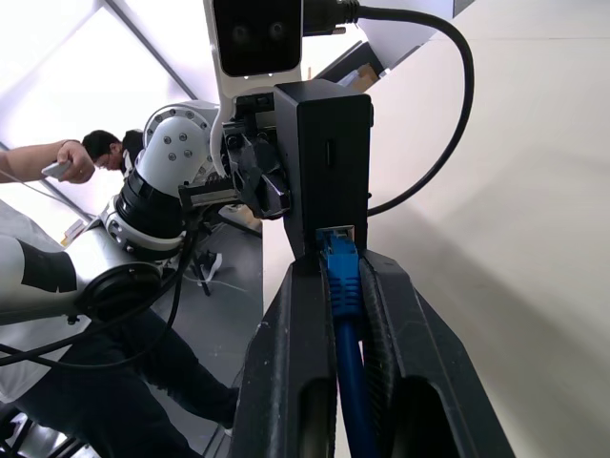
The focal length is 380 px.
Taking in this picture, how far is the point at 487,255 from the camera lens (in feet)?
0.788

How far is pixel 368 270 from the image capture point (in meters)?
0.083

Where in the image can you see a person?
(106, 153)

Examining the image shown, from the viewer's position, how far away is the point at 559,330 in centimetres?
18.1

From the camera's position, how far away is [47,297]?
0.868 ft

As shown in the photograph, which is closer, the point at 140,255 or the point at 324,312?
the point at 324,312

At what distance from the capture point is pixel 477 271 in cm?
23.9

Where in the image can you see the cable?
[343, 314]

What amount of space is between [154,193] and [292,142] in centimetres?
19.6

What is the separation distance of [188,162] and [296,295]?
20.7 centimetres

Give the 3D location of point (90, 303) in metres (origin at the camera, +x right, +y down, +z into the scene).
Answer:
(-0.156, 0.056, 0.276)

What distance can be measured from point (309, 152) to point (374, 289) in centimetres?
3.7

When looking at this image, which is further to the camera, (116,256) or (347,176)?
(116,256)

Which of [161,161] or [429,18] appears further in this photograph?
[161,161]

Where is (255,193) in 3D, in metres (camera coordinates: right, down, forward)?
(-0.015, -0.011, 0.124)

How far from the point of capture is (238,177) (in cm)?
14.7

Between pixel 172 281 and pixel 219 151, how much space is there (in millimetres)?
149

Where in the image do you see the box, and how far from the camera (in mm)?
(328, 162), 93 mm

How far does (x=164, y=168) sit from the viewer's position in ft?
0.842

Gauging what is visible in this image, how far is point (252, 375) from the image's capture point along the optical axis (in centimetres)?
6.1
